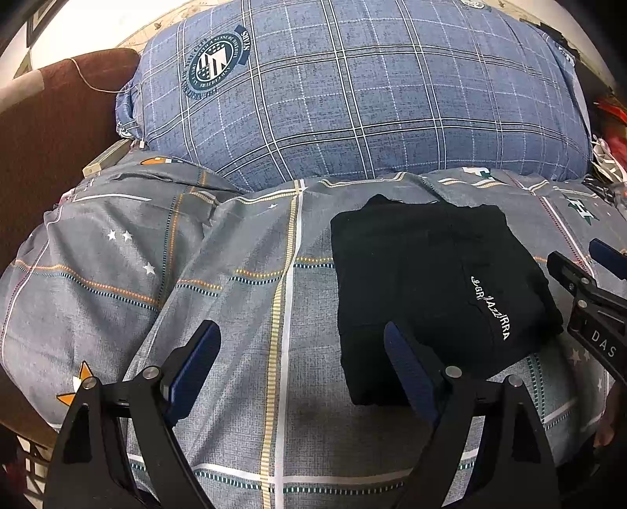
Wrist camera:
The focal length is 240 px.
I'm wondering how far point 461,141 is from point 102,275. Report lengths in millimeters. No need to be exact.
Close to 606 mm.
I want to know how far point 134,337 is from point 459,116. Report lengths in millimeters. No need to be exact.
Somewhere around 597 mm.
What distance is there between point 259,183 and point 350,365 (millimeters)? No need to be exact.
Roughly 385 mm.
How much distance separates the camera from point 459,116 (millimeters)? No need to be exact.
That's 323 mm.
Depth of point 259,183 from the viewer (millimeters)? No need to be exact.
Roughly 439 mm.
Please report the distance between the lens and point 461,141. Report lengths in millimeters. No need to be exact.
About 347 mm from the camera.
